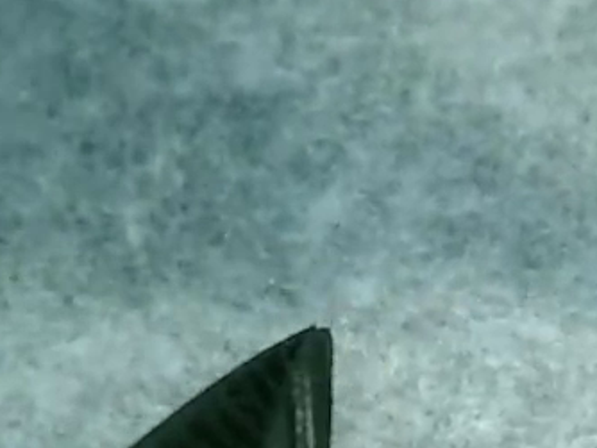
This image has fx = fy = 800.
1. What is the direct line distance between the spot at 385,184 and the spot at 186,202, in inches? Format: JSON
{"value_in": 1.2}
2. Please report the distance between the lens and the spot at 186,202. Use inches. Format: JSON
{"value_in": 4.8}
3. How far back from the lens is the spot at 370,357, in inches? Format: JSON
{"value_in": 5.1}
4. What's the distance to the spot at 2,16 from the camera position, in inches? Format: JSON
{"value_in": 4.6}
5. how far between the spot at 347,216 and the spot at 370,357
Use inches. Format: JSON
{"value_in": 1.0}
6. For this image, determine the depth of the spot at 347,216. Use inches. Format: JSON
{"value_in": 4.7}
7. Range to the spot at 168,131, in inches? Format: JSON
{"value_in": 4.7}
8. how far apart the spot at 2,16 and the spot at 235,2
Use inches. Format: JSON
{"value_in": 1.3}
